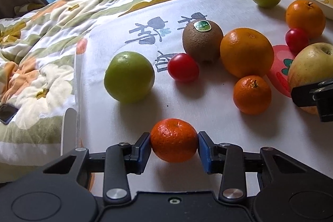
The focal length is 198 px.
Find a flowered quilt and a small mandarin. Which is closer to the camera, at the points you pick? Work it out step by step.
Flowered quilt: at (20, 56), depth ≈ 70.7 cm
Small mandarin: at (174, 140), depth ≈ 13.3 cm
Compare the depths: 13.3 < 70.7
Closer: small mandarin
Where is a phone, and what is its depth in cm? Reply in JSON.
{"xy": [5, 113], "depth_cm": 51.4}
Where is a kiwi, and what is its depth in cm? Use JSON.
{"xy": [202, 42], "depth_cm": 20.9}
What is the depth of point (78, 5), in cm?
85.2
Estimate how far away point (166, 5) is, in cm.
33.4
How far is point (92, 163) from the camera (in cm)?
9.4
